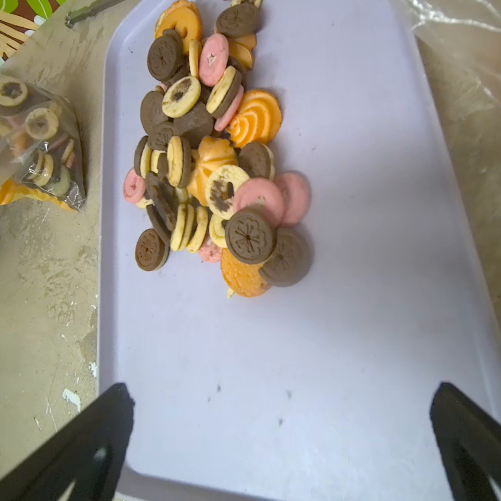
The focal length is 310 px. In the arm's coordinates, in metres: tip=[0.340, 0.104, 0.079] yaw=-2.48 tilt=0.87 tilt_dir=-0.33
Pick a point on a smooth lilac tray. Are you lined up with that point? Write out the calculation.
Smooth lilac tray: at (318, 357)
Spot straight below the gripper: (354, 366)
Error right in the image ≈ -0.020 m
Error up in the image ≈ 0.003 m
Image right, in the arm's axes = (cos(yaw), sin(yaw)) = (cos(-2.48), sin(-2.48)) = (-0.789, -0.614)
Image up, in the arm's axes = (-sin(yaw), cos(yaw)) = (0.614, -0.789)
Move = error right · image right + error up · image up = -0.020 · (-0.789, -0.614) + 0.003 · (0.614, -0.789) = (0.018, 0.010) m
Goal = tip + move = (0.340, 0.104) + (0.018, 0.010) = (0.358, 0.114) m
Length of the move = √(0.018² + 0.010²) = 0.021 m
Lined up (within 0.02 m)? 0.021 ≥ 0.02, so no
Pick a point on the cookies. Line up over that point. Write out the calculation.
Cookies: at (214, 142)
Spot straight below the gripper: (354, 366)
Error right in the image ≈ -0.079 m
Error up in the image ≈ 0.120 m
Image right, in the arm's axes = (cos(yaw), sin(yaw)) = (cos(-2.48), sin(-2.48)) = (-0.789, -0.614)
Image up, in the arm's axes = (-sin(yaw), cos(yaw)) = (0.614, -0.789)
Move = error right · image right + error up · image up = -0.079 · (-0.789, -0.614) + 0.120 · (0.614, -0.789) = (0.136, -0.046) m
Goal = tip + move = (0.340, 0.104) + (0.136, -0.046) = (0.476, 0.058) m
Length of the move = √(0.136² + (-0.046)²) = 0.144 m
Lined up before moving (within 0.02 m)? 0.144 ≥ 0.02, so no
